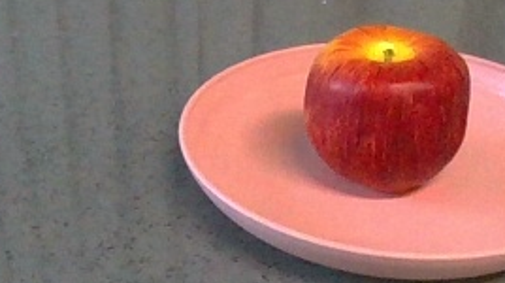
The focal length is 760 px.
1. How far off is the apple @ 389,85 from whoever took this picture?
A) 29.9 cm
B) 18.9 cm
A
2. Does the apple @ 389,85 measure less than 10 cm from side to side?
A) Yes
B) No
A
